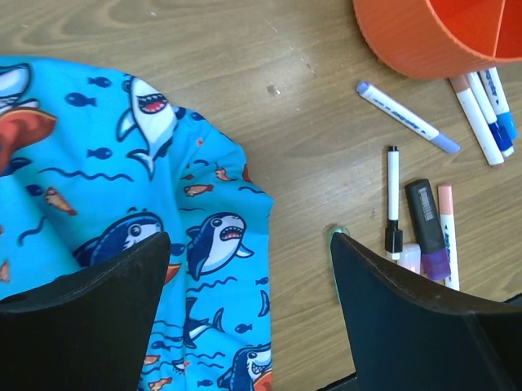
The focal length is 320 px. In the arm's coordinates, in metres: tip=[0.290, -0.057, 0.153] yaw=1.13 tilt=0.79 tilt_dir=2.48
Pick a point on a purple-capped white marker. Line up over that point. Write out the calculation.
Purple-capped white marker: pixel (367, 90)
Going straight down, the gripper lands at: (227, 209)
Gap right in the picture ≈ 0.127 m
Gap up in the picture ≈ 0.100 m
Picture right, in the arm's axes = (cos(yaw), sin(yaw)) = (cos(1.13), sin(1.13)) = (0.427, 0.904)
Picture up, in the arm's axes = (-sin(yaw), cos(yaw)) = (-0.904, 0.427)
Move = gap right × picture right + gap up × picture up = 0.127 × (0.427, 0.904) + 0.100 × (-0.904, 0.427) = (-0.036, 0.158) m
New position = tip + move = (0.290, -0.057) + (-0.036, 0.158) = (0.254, 0.101) m
Length of the move = √((-0.036)² + 0.158²) = 0.162 m
Lined up to begin with (within 0.02 m)? 0.162 ≥ 0.02, so no
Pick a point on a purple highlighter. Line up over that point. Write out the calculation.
Purple highlighter: pixel (422, 209)
Going straight down, the gripper lands at: (227, 209)
Gap right in the picture ≈ 0.193 m
Gap up in the picture ≈ -0.011 m
Picture right, in the arm's axes = (cos(yaw), sin(yaw)) = (cos(1.13), sin(1.13)) = (0.427, 0.904)
Picture up, in the arm's axes = (-sin(yaw), cos(yaw)) = (-0.904, 0.427)
Move = gap right × picture right + gap up × picture up = 0.193 × (0.427, 0.904) + (-0.011) × (-0.904, 0.427) = (0.092, 0.170) m
New position = tip + move = (0.290, -0.057) + (0.092, 0.170) = (0.382, 0.113) m
Length of the move = √(0.092² + 0.170²) = 0.193 m
Lined up to begin with (within 0.02 m)? 0.193 ≥ 0.02, so no
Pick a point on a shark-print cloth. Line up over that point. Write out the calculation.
Shark-print cloth: pixel (108, 166)
Going straight down, the gripper lands at: (227, 209)
Gap right in the picture ≈ -0.084 m
Gap up in the picture ≈ 0.033 m
Picture right, in the arm's axes = (cos(yaw), sin(yaw)) = (cos(1.13), sin(1.13)) = (0.427, 0.904)
Picture up, in the arm's axes = (-sin(yaw), cos(yaw)) = (-0.904, 0.427)
Move = gap right × picture right + gap up × picture up = -0.084 × (0.427, 0.904) + 0.033 × (-0.904, 0.427) = (-0.066, -0.062) m
New position = tip + move = (0.290, -0.057) + (-0.066, -0.062) = (0.224, -0.119) m
Length of the move = √((-0.066)² + (-0.062)²) = 0.091 m
Lined up to begin with (within 0.02 m)? 0.091 ≥ 0.02, so no
